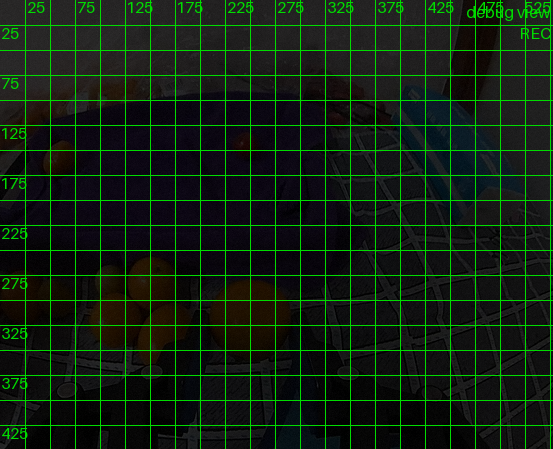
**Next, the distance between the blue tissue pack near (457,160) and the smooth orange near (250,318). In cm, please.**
22.1

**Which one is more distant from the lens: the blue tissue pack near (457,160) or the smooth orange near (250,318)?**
blue tissue pack

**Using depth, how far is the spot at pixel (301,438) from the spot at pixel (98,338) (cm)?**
12.6

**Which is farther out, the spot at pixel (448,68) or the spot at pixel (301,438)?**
spot at pixel (448,68)

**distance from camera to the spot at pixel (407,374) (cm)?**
13.6

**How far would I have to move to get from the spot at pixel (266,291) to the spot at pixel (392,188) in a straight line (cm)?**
18.3

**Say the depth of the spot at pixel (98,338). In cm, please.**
12.9

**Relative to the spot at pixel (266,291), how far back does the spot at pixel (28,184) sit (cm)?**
11.9

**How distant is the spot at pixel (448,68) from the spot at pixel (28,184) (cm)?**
56.2

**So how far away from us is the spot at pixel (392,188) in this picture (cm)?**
24.1

